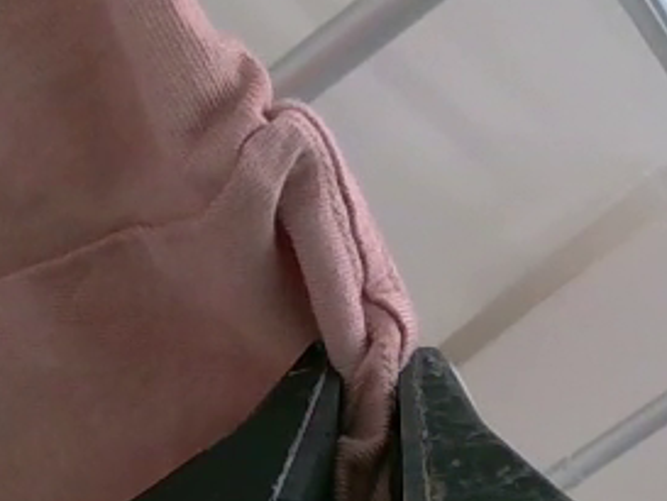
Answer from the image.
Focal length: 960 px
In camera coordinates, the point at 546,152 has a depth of 0.857 metres.
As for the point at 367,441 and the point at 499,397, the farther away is the point at 499,397.
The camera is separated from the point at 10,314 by 0.168 metres.
